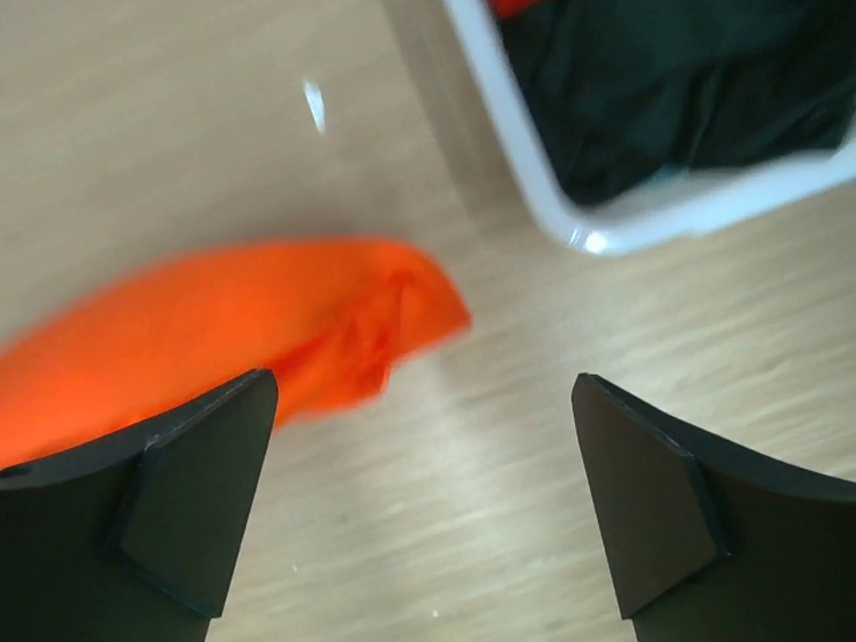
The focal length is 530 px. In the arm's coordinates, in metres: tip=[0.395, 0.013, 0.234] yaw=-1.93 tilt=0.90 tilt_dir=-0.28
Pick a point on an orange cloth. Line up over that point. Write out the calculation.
Orange cloth: pixel (325, 313)
Spot straight below the gripper: (456, 354)
Offset right in the picture: about -0.081 m
Offset up in the picture: about 0.026 m
Picture right, in the arm's axes = (cos(yaw), sin(yaw)) = (cos(-1.93), sin(-1.93)) = (-0.352, -0.936)
Picture up, in the arm's axes = (-sin(yaw), cos(yaw)) = (0.936, -0.352)
Move = offset right * picture right + offset up * picture up = -0.081 * (-0.352, -0.936) + 0.026 * (0.936, -0.352) = (0.053, 0.067) m
Goal = tip + move = (0.395, 0.013) + (0.053, 0.067) = (0.448, 0.080) m
Distance to move = sqrt(0.053^2 + 0.067^2) = 0.085 m
Already lined up (within 0.02 m)? 0.085 >= 0.02, so no
